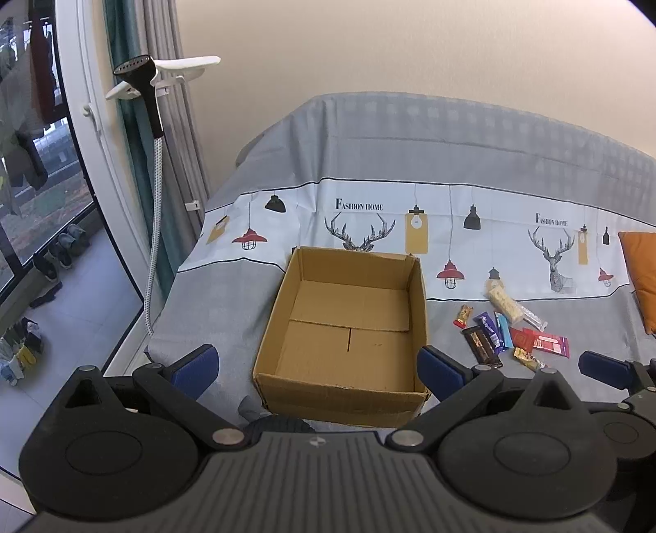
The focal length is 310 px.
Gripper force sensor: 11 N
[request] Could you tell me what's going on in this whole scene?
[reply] A robot's gripper reaches toward a sofa draped in a grey and white cover printed with deer and hanging lamps. An open cardboard box sits on it, with a small pile of wrapped snacks to its right and part of an orange cushion at the edge. On the left, a white-framed glass door opens onto a tiled area with shoes, and a handheld device with a pale hose hangs beside the curtain.
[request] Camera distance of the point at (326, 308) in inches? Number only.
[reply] 27.8
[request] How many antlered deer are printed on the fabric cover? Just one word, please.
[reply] Two
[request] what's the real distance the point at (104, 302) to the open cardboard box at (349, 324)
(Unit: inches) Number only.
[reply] 63.6
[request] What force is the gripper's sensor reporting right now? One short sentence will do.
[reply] The gripper's force sensor reads 11 N.
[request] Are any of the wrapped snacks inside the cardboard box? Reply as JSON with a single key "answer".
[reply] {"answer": "no"}
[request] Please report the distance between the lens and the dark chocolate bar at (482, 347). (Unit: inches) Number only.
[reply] 24.2
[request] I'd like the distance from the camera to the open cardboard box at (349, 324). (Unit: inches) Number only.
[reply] 26.6
